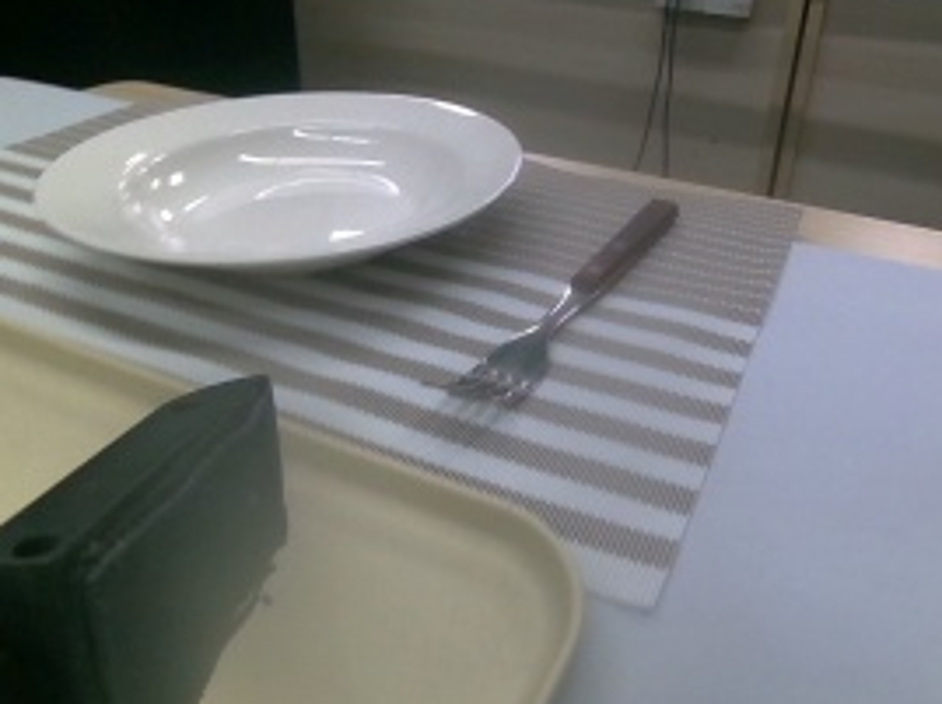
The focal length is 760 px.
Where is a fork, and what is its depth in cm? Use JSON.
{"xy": [509, 373], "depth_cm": 27.6}
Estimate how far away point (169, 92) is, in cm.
60.6
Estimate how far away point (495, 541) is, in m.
0.202
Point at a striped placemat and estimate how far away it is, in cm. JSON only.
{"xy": [597, 453], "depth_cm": 24.2}
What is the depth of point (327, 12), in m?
1.571
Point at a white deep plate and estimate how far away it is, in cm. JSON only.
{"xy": [292, 183], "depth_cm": 39.7}
